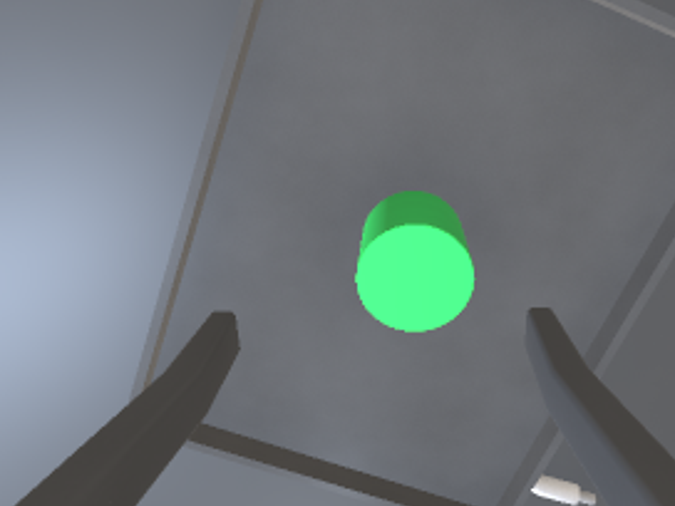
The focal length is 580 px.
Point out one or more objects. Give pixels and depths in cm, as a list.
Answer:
- tray [460, 117]: 22.5 cm
- plug [562, 492]: 28.4 cm
- cylinder [415, 261]: 20.6 cm

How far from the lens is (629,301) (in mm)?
238

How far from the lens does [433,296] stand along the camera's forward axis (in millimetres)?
210

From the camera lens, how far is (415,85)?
22.2 centimetres

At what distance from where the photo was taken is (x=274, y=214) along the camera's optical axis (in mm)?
249

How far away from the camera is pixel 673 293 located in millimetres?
247

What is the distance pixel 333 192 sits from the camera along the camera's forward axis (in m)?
0.242

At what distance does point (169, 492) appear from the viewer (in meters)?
0.318

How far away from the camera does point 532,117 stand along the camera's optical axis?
221mm

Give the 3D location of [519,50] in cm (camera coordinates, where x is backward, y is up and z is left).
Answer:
(-21.2, 7.7, -7.0)

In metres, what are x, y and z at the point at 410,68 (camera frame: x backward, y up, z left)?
(-0.219, 0.072, -0.029)
